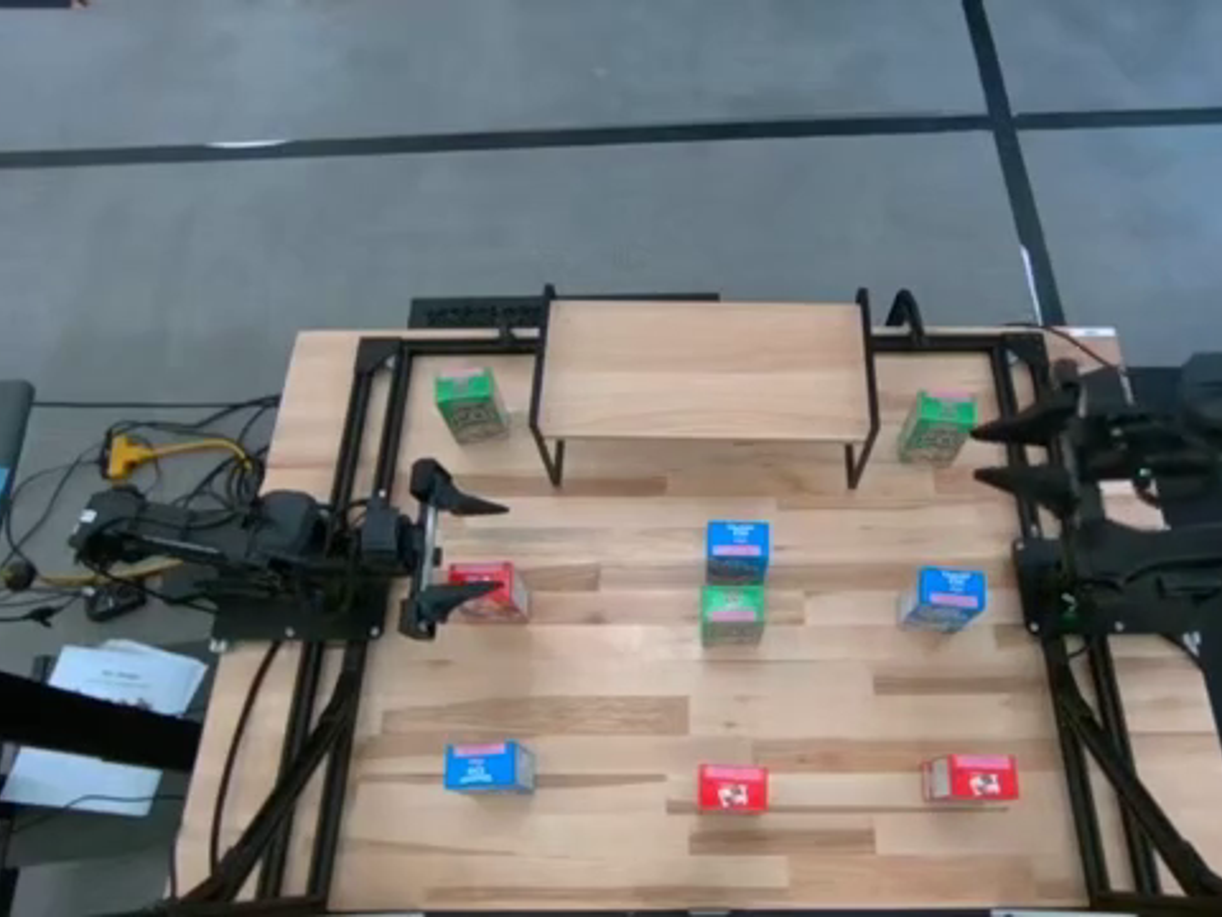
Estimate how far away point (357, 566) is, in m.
0.818
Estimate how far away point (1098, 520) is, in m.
0.632
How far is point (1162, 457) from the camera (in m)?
0.664
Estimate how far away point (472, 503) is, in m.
0.850
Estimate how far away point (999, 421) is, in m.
0.734
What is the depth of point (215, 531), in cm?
85.9
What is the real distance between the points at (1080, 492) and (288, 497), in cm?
70.8
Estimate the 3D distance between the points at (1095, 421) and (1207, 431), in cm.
7.7
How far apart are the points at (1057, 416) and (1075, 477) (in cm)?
7.0
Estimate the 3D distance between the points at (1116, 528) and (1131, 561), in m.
0.039
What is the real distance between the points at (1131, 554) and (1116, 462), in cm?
27.2
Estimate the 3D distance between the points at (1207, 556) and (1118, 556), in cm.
8.5
